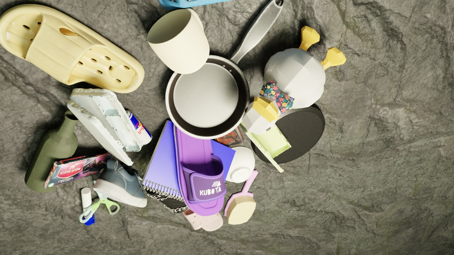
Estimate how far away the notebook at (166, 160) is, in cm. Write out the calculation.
Opposite edges: (153, 152), (224, 180)
Actual span across the view: about 19.2 cm
Span in pixels = sqrt((224 - 153)^2 + (180 - 152)^2) = 76 px
Focal length: about 330 px
Depth = focal length * actual span / span in pixels = 330 * 19.2 / 76 = 83.4 cm
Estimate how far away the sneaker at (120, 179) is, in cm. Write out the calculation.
Opposite edges: (99, 176), (146, 204)
Actual span across the view: about 13.8 cm
Span in pixels = sqrt((146 - 99)^2 + (204 - 176)^2) = 55 px
Depth = focal length * actual span / span in pixels = 330 * 13.8 / 55 = 82.8 cm
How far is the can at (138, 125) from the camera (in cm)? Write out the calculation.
Opposite edges: (128, 110), (146, 144)
Actual span across the view: about 9.0 cm
Span in pixels = sqrt((146 - 128)^2 + (144 - 110)^2) = 38 px
Depth = focal length * actual span / span in pixels = 330 * 9.0 / 38 = 78.2 cm
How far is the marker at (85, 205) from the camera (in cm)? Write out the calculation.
Opposite edges: (84, 187), (90, 225)
Actual span across the view: about 10.3 cm
Span in pixels = sqrt((90 - 84)^2 + (225 - 187)^2) = 38 px
Depth = focal length * actual span / span in pixels = 330 * 10.3 / 38 = 89.4 cm
